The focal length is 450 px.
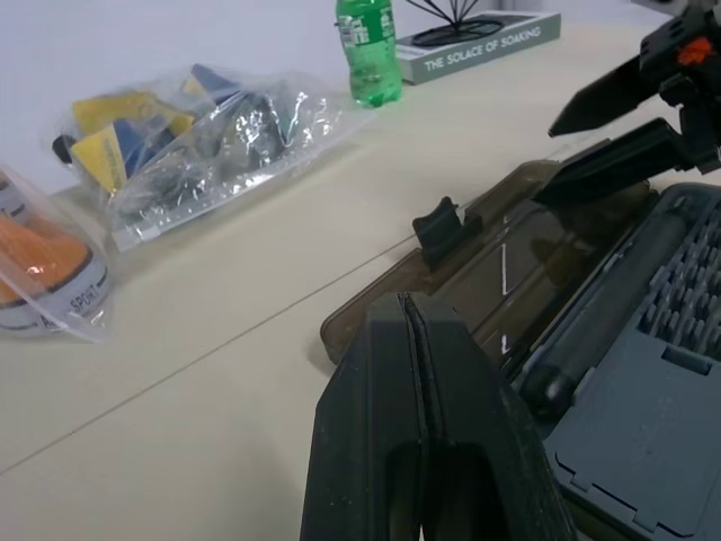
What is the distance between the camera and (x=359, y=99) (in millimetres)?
534

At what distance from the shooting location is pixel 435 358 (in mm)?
67

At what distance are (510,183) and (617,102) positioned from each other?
75 millimetres

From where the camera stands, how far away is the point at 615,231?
9.23 inches

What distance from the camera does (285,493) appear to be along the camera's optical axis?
0.164 meters

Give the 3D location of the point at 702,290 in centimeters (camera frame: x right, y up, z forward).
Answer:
(14.3, -0.7, 18.1)

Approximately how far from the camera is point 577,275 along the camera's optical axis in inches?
8.59

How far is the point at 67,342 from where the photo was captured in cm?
27.1

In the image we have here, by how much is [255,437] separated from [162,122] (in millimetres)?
312

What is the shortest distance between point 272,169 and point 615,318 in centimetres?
27.8

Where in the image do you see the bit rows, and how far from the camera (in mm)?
(687,282), 187 mm

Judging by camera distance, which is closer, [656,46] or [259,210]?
[656,46]

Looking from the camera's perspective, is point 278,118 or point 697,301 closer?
point 697,301

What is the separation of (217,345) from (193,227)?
162 mm

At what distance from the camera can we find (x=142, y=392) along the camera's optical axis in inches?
8.87

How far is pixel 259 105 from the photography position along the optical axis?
38.1 cm

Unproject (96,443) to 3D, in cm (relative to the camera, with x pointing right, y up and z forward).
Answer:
(-12.2, -7.9, 20.3)

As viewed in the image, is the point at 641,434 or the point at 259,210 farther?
the point at 259,210
